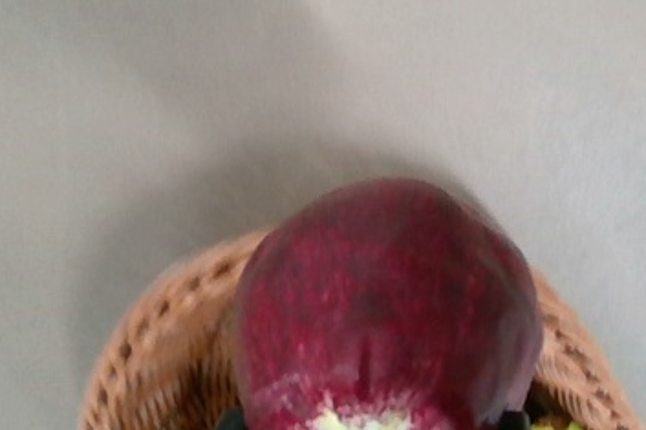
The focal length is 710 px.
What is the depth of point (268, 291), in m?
0.138
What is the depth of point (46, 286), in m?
0.350
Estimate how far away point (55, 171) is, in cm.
33.1
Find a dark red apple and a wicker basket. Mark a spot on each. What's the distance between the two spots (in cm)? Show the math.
Dark red apple: at (388, 324), depth ≈ 12.4 cm
Wicker basket: at (161, 379), depth ≈ 33.2 cm
Difference across the image ≈ 13.0 cm
Depth difference = 33.2 - 12.4 = 20.8 cm
Total distance = sqrt(difference across the image^2 + depth difference^2) = sqrt(13.0^2 + 20.8^2) = 24.5 cm
